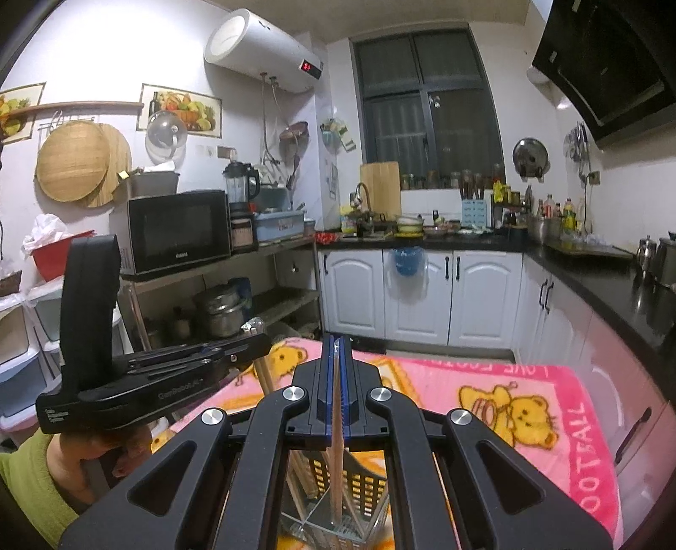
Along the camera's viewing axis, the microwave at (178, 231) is 31.0 inches out.
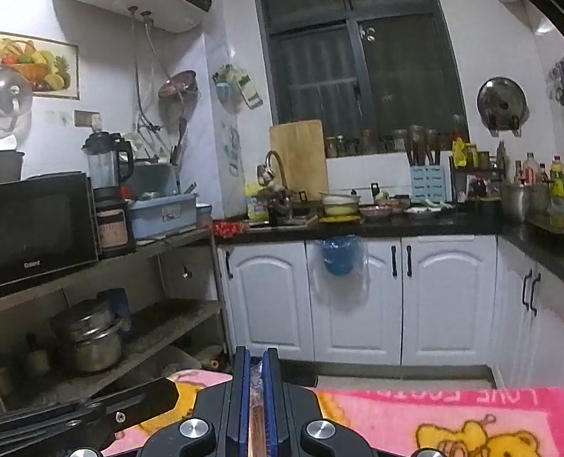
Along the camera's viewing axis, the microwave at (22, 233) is 28.7 inches out.
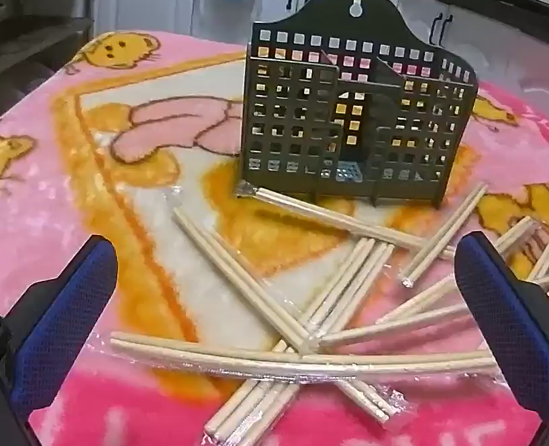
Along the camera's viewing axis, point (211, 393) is 7.1 inches out.
